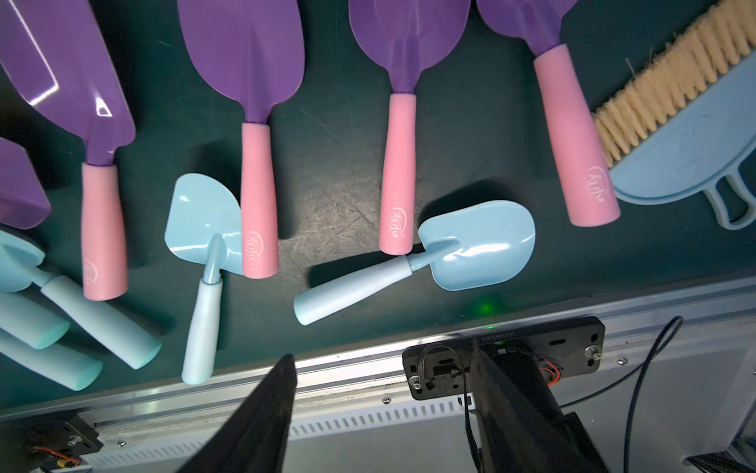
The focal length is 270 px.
1. Compute the distance from the fingertips to the crosswise blue shovel at x=478, y=245. [mm] Return JSON.
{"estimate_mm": 149}
